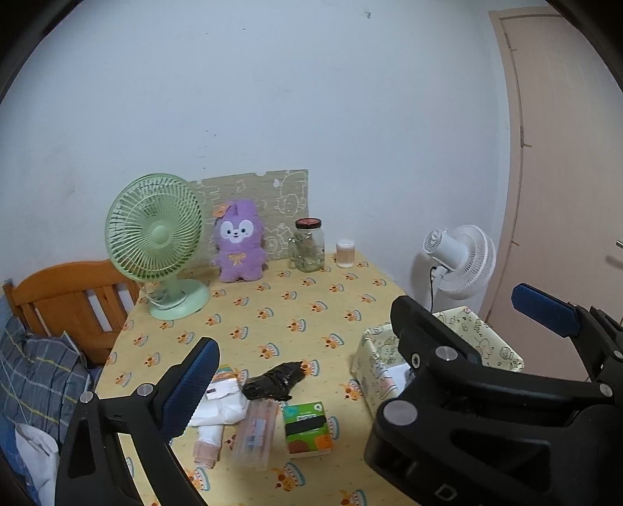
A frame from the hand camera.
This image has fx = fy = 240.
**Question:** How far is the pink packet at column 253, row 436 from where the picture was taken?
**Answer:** 23.9 cm

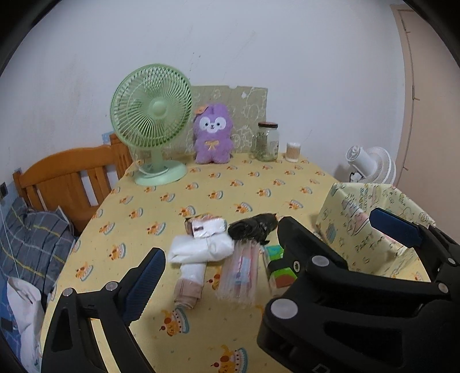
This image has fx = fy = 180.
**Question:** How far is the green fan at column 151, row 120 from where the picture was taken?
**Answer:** 33.7 cm

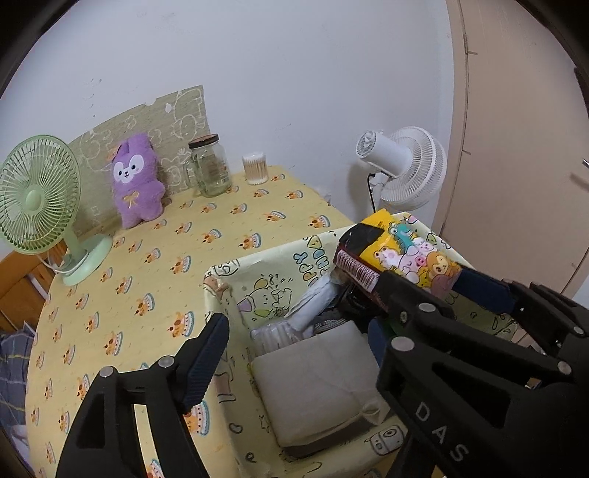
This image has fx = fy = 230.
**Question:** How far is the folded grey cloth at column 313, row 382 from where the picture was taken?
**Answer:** 12.9 cm

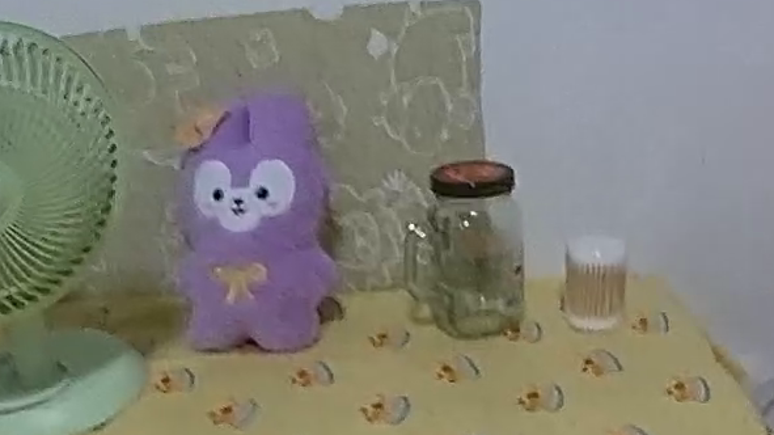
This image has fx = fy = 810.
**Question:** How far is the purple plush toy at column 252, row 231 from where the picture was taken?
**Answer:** 67.5 cm

